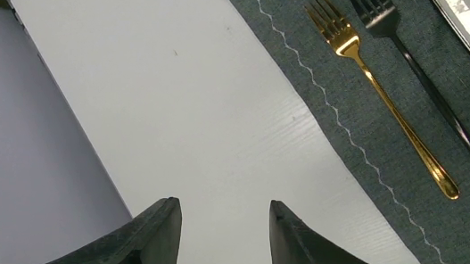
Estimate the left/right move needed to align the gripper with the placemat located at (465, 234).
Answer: Right by 20.5 cm.
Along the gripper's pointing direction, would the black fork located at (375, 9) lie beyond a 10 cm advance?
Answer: Yes.
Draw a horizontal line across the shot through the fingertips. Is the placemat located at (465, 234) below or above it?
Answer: Below.
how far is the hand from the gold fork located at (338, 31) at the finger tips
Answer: 23.4 cm.
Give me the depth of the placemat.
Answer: 30.1 cm.
